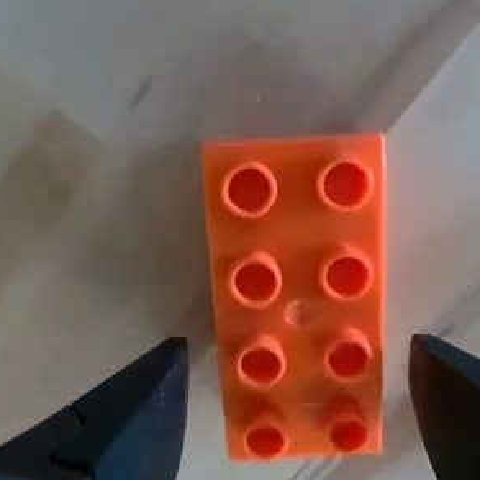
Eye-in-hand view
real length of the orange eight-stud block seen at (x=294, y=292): 6.2 centimetres
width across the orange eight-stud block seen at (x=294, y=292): 3.1 centimetres
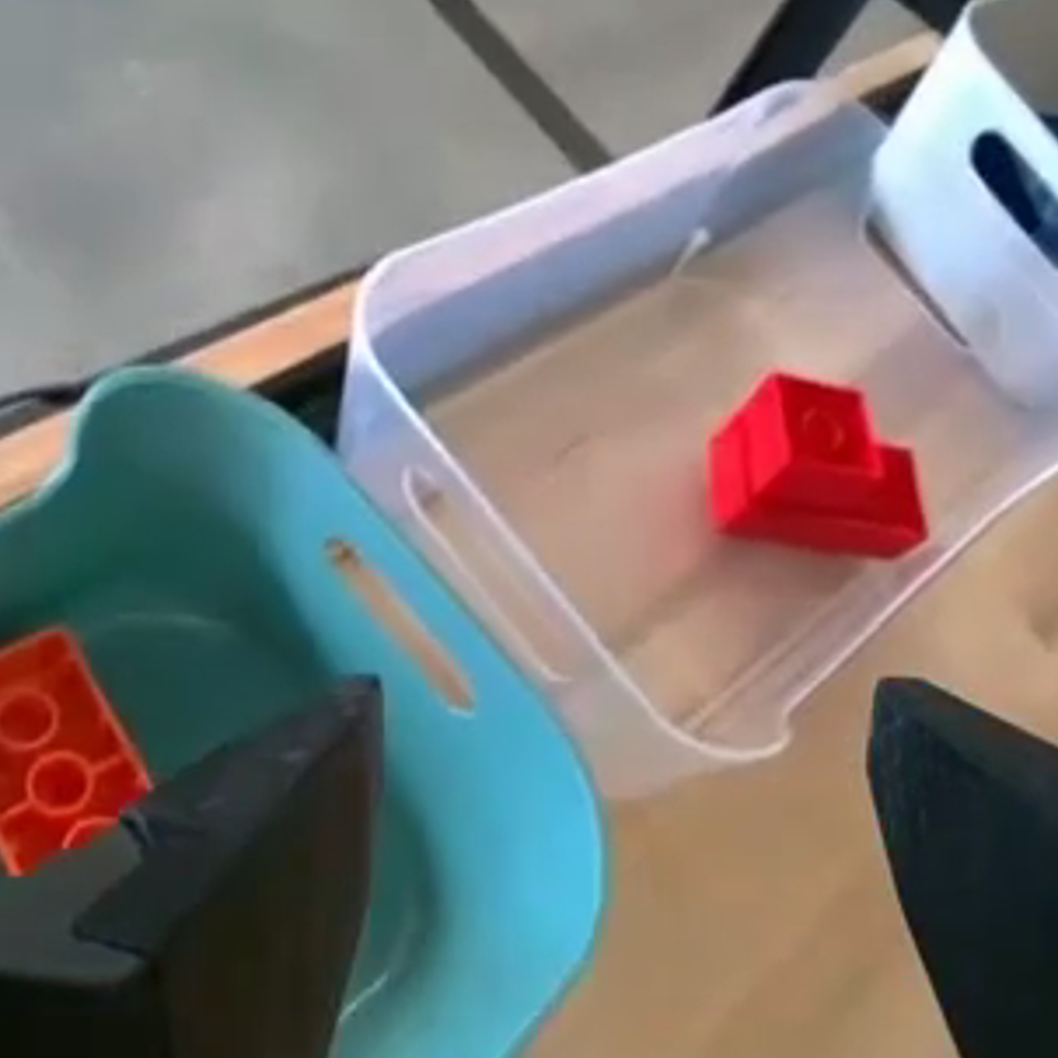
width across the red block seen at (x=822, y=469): 6.8 centimetres
